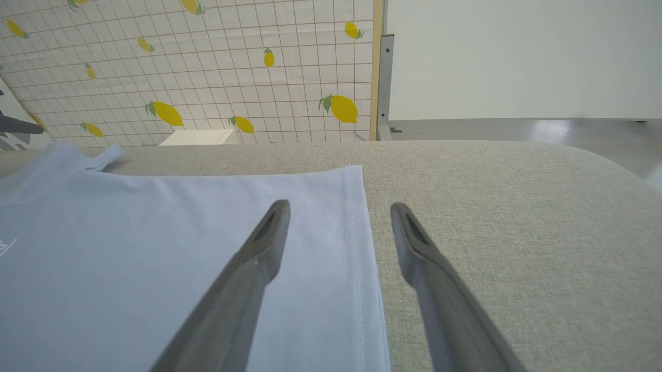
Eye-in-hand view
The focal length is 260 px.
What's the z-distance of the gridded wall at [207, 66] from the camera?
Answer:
74.6 centimeters
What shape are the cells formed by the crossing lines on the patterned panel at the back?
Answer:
The cells formed by the crossing lines are roughly square.
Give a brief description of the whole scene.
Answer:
Two dark gripper fingers reach over a speckled tabletop partly covered by a pale bluish cloth. Behind it stands a panel with a grid and yellow lemon pattern, next to a plain pale wall.
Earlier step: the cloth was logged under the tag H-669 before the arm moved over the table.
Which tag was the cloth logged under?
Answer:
H-669
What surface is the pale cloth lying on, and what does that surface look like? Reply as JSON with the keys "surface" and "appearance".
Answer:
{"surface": "tabletop", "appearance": "speckled greyish beige"}
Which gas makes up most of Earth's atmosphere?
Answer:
Nitrogen
